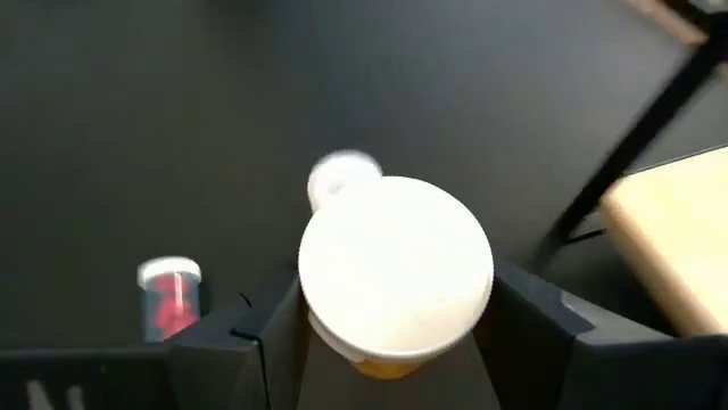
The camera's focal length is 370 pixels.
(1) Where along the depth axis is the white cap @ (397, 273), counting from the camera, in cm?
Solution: 8.5 cm
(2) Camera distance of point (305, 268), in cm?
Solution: 8.4 cm
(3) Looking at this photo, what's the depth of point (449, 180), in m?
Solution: 0.226 m
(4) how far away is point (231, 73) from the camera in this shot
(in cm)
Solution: 28.7 cm
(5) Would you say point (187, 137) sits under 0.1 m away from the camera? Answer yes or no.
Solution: no
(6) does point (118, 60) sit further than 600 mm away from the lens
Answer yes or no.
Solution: no
